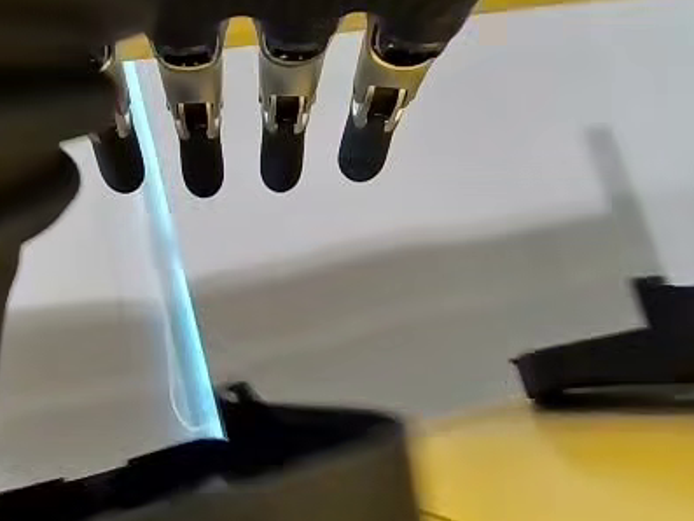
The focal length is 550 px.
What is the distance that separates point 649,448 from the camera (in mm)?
220

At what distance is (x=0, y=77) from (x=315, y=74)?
107mm

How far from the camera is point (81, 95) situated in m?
0.061

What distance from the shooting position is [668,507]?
15.4 centimetres

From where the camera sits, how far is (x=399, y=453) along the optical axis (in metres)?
0.116

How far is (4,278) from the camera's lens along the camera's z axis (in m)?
0.067

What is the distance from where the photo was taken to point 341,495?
106 mm

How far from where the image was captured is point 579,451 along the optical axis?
9.06 inches

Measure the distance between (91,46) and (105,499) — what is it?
0.092 m

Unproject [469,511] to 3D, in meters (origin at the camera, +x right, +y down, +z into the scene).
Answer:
(0.034, 0.071, 0.163)

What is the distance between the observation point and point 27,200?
0.204 feet

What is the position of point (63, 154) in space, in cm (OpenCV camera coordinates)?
(-3.7, -1.4, 6.7)

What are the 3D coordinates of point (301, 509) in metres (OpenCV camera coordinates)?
(-0.008, 0.046, 0.101)

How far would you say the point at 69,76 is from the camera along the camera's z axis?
0.193ft
